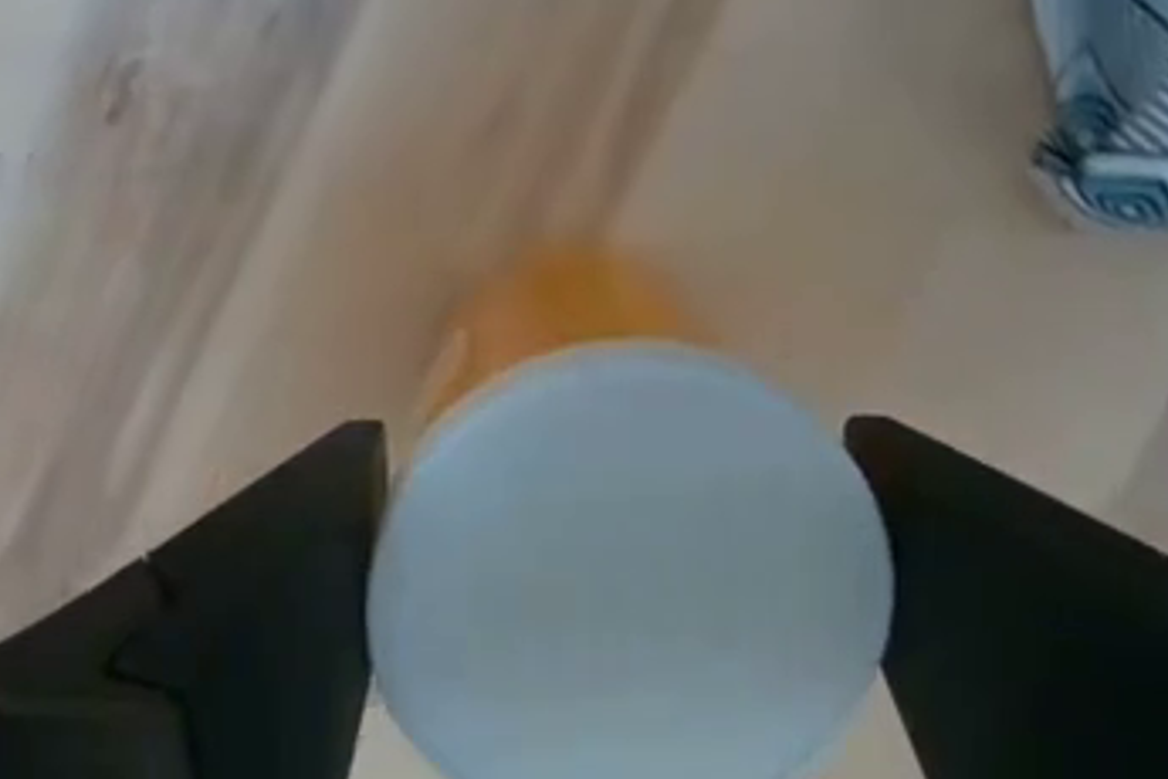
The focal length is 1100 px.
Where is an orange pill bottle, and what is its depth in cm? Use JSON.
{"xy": [621, 574], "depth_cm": 8.6}
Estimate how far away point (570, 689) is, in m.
0.087
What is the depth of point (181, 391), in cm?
16.1
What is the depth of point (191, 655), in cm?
6.1
